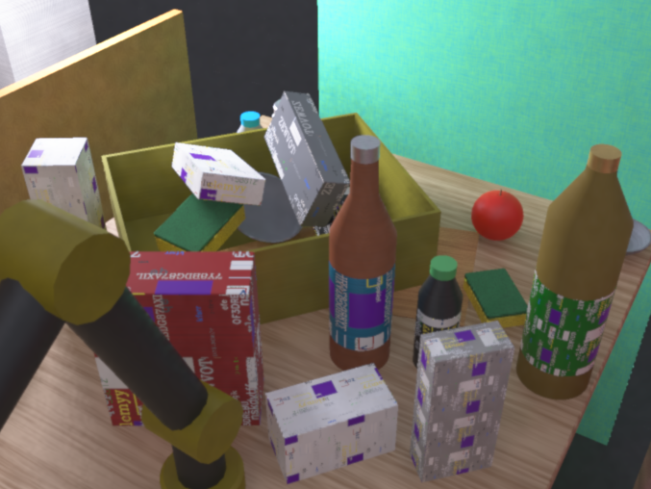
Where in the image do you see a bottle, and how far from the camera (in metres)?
(362, 267), 0.848 metres

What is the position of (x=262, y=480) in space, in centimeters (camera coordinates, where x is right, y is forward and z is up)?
(-6.8, 82.5, -25.1)

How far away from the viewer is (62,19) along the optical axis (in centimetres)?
203.2

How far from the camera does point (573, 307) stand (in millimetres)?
827

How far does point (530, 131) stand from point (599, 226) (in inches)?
28.55

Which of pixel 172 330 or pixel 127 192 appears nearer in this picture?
pixel 172 330

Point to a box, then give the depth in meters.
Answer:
[306,160], 1.023 meters

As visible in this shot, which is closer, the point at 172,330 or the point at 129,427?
the point at 172,330

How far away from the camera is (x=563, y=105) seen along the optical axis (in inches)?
55.04

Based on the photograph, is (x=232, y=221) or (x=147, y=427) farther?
(x=232, y=221)

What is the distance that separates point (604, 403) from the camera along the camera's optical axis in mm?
1707

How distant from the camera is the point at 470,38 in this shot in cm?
142.7

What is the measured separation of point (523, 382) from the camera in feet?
3.052

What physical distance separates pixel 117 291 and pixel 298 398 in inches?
12.87

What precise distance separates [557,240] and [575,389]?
21.1 cm

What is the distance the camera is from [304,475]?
821mm

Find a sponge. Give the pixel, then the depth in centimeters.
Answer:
[199, 225], 103.1 centimeters

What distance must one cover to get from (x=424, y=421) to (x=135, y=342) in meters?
0.321

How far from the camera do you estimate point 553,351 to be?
34.31 inches

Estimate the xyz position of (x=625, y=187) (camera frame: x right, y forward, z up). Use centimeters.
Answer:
(55.1, 141.5, 10.5)
